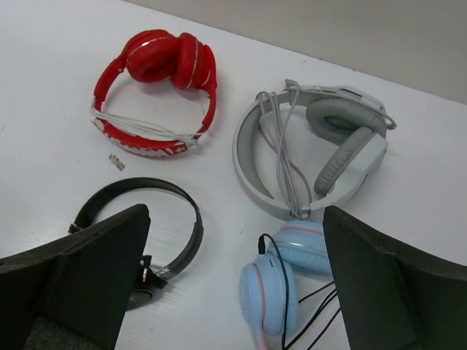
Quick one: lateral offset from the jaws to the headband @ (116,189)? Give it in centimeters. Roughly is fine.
Just about 17 cm to the left.
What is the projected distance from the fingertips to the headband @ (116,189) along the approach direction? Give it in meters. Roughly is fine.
The headband @ (116,189) is 0.16 m ahead.
